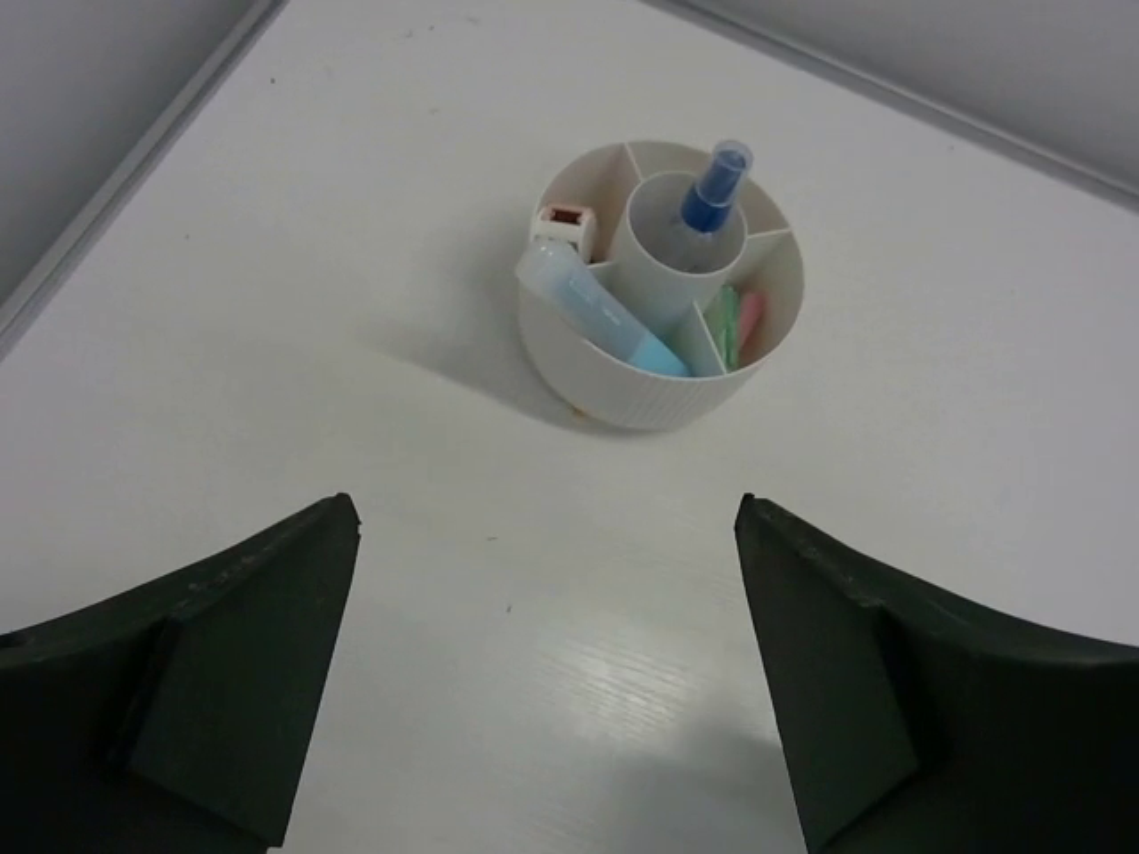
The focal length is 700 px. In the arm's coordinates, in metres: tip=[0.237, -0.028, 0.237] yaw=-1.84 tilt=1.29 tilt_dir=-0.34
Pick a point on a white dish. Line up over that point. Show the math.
White dish: pixel (605, 383)
Where the gripper would land: (463, 644)
Offset right in the image ~ 0.059 m
Offset up in the image ~ 0.119 m
Image right, in the arm's axes = (cos(yaw), sin(yaw)) = (cos(-1.84), sin(-1.84)) = (-0.266, -0.964)
Image up, in the arm's axes = (-sin(yaw), cos(yaw)) = (0.964, -0.266)
Move = offset right * image right + offset up * image up = 0.059 * (-0.266, -0.964) + 0.119 * (0.964, -0.266) = (0.099, -0.089) m
Target = tip + move = (0.237, -0.028) + (0.099, -0.089) = (0.336, -0.117) m
Length of the move = sqrt(0.099**2 + (-0.089)**2) = 0.133 m
Already lined up (within 0.02 m)? 0.133 >= 0.02, so no
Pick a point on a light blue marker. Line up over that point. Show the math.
Light blue marker: pixel (614, 321)
Where the gripper would land: (463, 644)
Offset right in the image ~ 0.055 m
Offset up in the image ~ 0.135 m
Image right, in the arm's axes = (cos(yaw), sin(yaw)) = (cos(-1.84), sin(-1.84)) = (-0.266, -0.964)
Image up, in the arm's axes = (-sin(yaw), cos(yaw)) = (0.964, -0.266)
Move = offset right * image right + offset up * image up = 0.055 * (-0.266, -0.964) + 0.135 * (0.964, -0.266) = (0.116, -0.089) m
Target = tip + move = (0.237, -0.028) + (0.116, -0.089) = (0.353, -0.117) m
Length of the move = sqrt(0.116**2 + (-0.089)**2) = 0.146 m
Already lined up (within 0.02 m)? 0.146 >= 0.02, so no
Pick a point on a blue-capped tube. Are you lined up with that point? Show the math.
Blue-capped tube: pixel (718, 184)
Where the gripper would land: (463, 644)
Offset right in the image ~ 0.090 m
Offset up in the image ~ 0.181 m
Image right, in the arm's axes = (cos(yaw), sin(yaw)) = (cos(-1.84), sin(-1.84)) = (-0.266, -0.964)
Image up, in the arm's axes = (-sin(yaw), cos(yaw)) = (0.964, -0.266)
Move = offset right * image right + offset up * image up = 0.090 * (-0.266, -0.964) + 0.181 * (0.964, -0.266) = (0.151, -0.135) m
Target = tip + move = (0.237, -0.028) + (0.151, -0.135) = (0.388, -0.163) m
Length of the move = sqrt(0.151**2 + (-0.135)**2) = 0.203 m
Lined up (within 0.02 m)? 0.203 >= 0.02, so no
